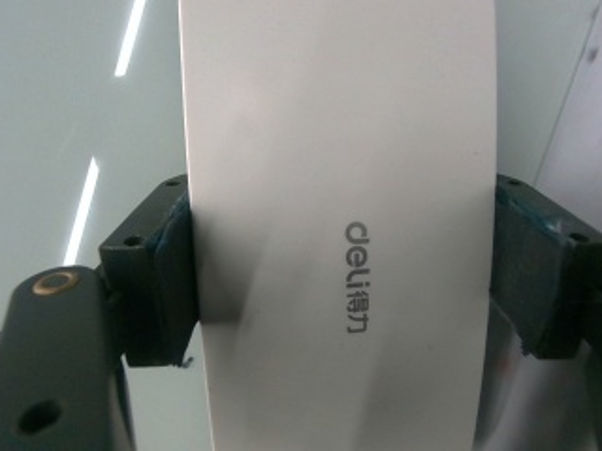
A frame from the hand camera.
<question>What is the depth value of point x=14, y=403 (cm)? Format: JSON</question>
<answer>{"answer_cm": 5.0}</answer>
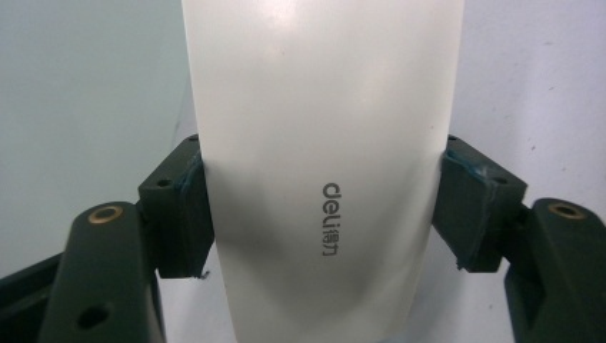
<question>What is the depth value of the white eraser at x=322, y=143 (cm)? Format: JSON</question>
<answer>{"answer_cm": 8.6}</answer>
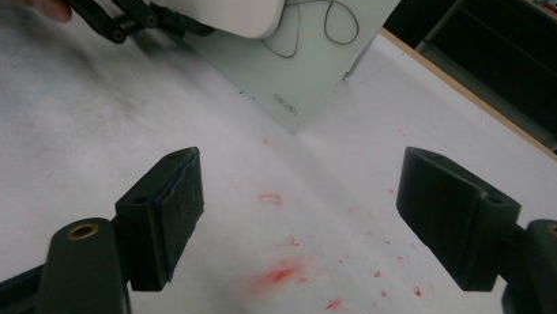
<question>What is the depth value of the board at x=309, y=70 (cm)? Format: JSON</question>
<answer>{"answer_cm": 20.5}</answer>
